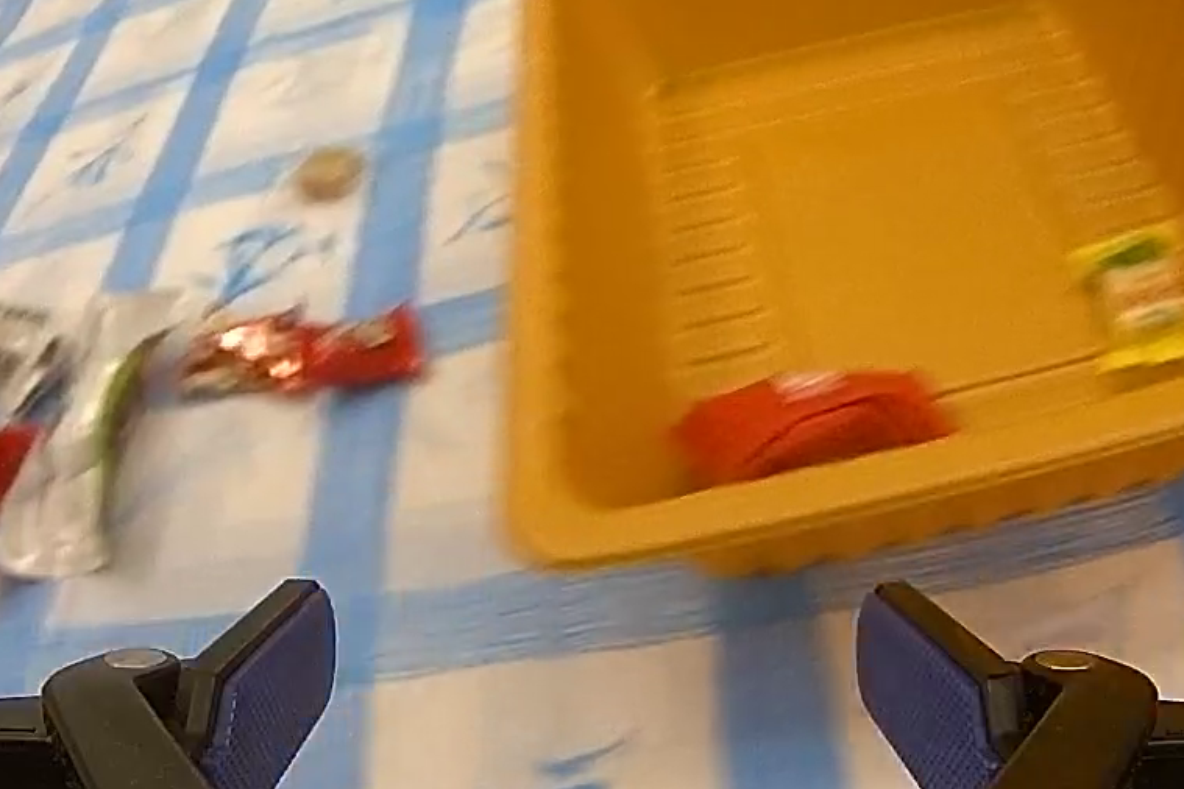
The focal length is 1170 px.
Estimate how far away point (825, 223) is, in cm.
36.5
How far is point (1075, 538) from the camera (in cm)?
26.5
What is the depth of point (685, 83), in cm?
43.4
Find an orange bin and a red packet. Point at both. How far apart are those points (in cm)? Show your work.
Orange bin: pixel (836, 114), depth ≈ 39.9 cm
Red packet: pixel (802, 417), depth ≈ 27.9 cm
Gap across the image ≈ 10.2 cm
Depth gap = 39.9 - 27.9 = 12.0 cm
Straight-line distance = √(gap across the image² + depth gap²) = √(10.2² + 12.0²) = 15.7 cm
